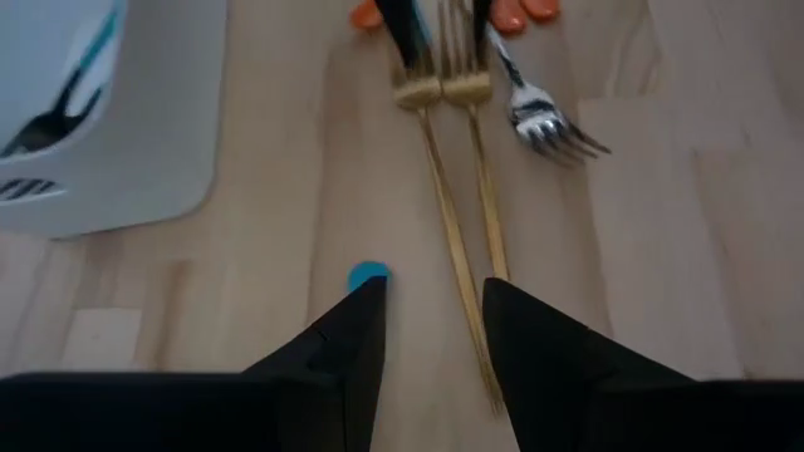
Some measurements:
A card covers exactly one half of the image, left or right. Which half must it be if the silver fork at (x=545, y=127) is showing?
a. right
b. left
b. left

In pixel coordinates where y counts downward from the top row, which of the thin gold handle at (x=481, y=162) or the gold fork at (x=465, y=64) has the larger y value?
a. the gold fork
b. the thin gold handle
b. the thin gold handle

